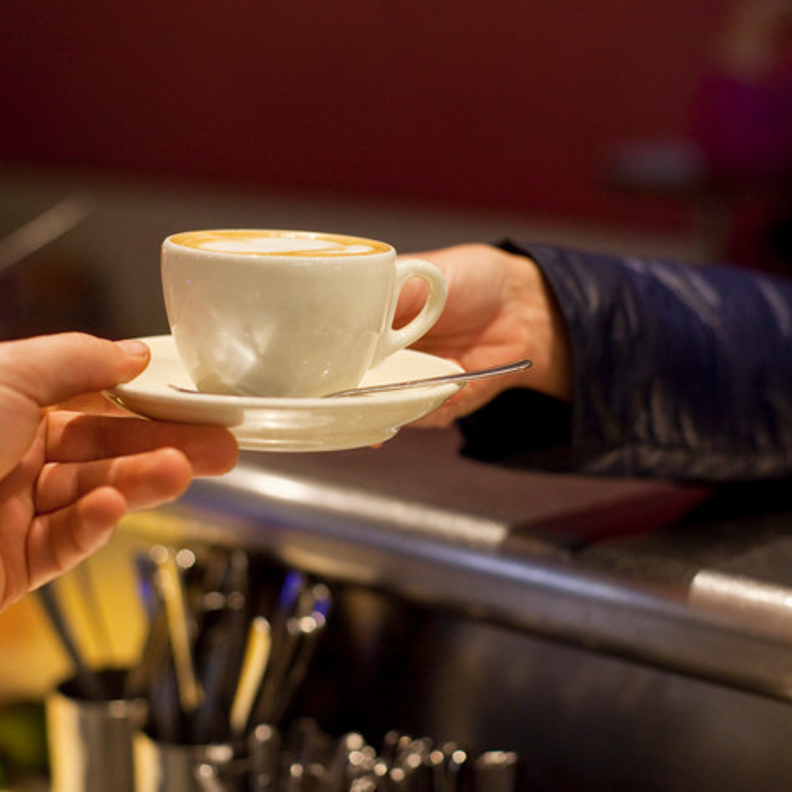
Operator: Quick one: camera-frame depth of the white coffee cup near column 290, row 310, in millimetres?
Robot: 836 mm
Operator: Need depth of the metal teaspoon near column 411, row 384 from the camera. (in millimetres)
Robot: 853 mm
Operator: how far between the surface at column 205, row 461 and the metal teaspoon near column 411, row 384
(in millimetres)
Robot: 96 mm
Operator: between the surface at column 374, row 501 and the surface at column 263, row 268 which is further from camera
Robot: The surface at column 374, row 501
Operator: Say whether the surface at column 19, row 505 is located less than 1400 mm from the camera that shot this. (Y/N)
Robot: Y
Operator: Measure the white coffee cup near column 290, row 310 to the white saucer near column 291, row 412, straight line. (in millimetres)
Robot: 69 mm
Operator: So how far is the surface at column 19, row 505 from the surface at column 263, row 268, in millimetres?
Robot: 158 mm
